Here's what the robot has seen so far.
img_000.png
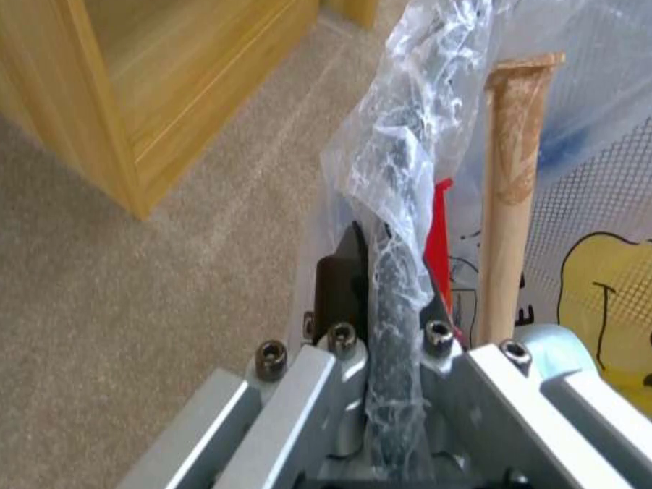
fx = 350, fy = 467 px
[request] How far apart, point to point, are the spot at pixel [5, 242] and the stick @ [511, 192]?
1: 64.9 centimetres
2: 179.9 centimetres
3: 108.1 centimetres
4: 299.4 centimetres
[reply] 1
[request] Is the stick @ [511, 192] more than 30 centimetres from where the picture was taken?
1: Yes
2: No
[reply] 2
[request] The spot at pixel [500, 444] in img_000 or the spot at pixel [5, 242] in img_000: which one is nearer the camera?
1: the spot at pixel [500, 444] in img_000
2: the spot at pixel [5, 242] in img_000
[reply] 1
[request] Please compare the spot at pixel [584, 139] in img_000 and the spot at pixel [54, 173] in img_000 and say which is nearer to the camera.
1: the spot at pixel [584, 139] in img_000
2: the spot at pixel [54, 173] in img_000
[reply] 1
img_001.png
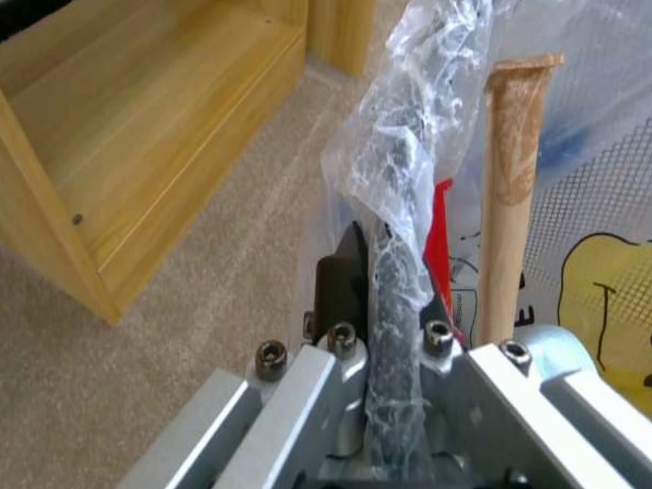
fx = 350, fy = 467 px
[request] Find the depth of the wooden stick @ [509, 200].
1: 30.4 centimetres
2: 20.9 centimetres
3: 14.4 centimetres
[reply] 3
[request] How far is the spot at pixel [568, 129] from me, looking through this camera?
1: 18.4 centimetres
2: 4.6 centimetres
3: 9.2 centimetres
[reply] 1
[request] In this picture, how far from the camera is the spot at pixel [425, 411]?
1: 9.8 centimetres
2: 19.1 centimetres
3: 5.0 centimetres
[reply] 1
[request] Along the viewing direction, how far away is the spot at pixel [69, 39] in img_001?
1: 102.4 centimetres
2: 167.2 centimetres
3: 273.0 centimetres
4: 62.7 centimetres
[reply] 4
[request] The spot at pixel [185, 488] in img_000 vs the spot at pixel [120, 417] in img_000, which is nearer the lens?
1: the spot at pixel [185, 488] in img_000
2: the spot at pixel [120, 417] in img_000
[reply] 1
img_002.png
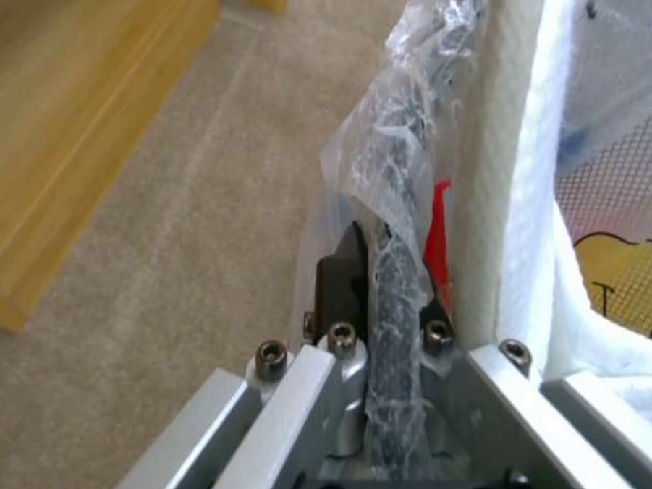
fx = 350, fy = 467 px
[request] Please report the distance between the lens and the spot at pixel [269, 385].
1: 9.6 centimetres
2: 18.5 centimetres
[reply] 1
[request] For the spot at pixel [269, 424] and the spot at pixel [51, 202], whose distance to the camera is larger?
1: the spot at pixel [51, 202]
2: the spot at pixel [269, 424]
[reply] 1
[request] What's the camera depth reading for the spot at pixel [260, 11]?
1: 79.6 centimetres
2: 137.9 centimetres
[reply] 1
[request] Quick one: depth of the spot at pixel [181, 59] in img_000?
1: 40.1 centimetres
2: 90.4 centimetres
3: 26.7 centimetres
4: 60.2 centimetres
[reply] 4
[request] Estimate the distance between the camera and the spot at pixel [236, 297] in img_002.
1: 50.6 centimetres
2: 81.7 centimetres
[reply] 1
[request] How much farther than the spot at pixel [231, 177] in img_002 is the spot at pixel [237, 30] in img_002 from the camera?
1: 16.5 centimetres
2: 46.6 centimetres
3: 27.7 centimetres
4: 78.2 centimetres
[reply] 1
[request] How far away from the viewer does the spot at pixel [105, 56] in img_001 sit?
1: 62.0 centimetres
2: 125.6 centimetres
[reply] 1
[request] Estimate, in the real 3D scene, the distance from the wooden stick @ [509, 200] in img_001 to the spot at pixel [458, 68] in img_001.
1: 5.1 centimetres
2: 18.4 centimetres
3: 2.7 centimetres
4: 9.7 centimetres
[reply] 1
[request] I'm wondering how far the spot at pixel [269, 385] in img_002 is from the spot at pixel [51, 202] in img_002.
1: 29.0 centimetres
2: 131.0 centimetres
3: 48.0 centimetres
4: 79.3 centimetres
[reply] 3
